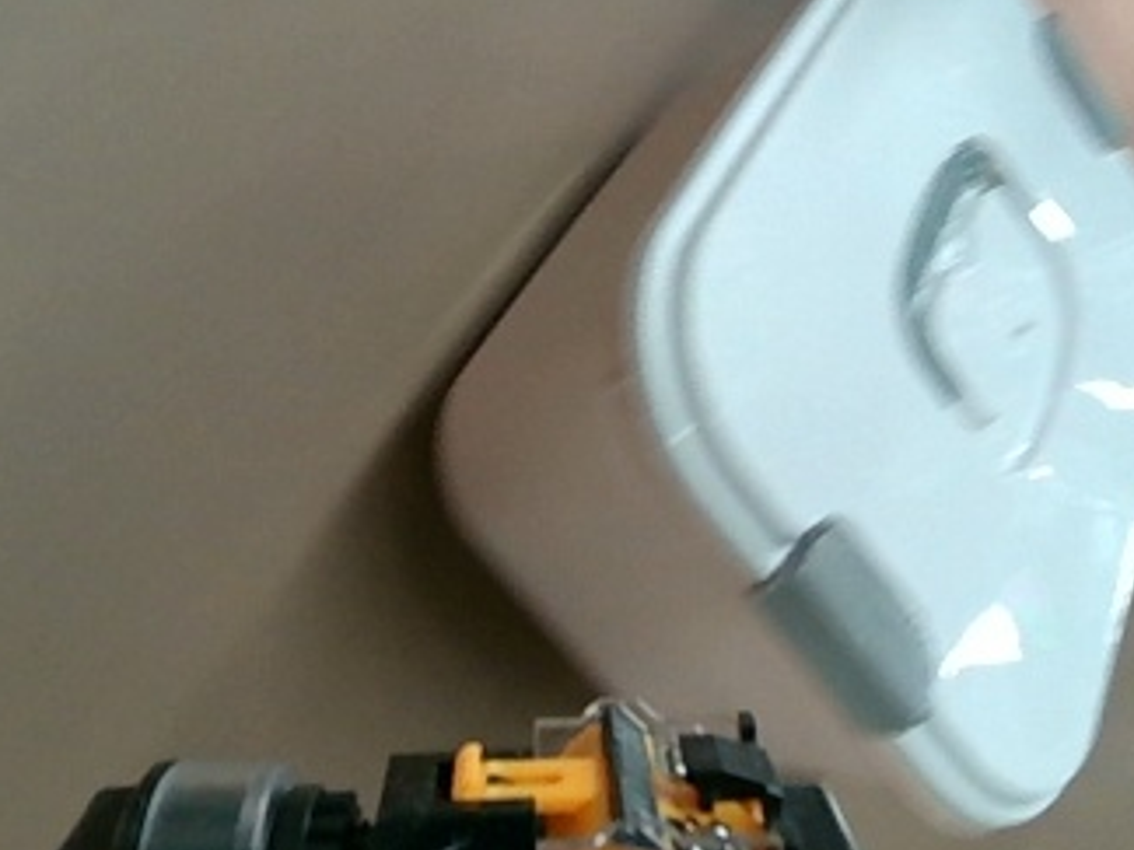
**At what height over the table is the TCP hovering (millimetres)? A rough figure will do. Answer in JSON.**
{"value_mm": 256}

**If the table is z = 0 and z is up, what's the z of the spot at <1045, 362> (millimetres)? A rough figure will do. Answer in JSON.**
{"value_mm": 161}

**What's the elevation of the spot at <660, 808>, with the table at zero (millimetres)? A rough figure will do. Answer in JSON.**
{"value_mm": 292}

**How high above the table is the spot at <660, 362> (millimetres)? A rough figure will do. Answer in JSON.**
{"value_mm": 148}

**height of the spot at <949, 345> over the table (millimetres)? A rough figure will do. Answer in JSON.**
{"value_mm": 159}

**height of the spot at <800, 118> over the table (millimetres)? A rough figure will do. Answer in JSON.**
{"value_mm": 158}

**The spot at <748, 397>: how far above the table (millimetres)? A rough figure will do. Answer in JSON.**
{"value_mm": 157}

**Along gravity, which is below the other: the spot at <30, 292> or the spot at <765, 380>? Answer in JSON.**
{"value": "spot at <30, 292>"}

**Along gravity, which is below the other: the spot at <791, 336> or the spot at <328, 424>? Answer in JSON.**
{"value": "spot at <328, 424>"}

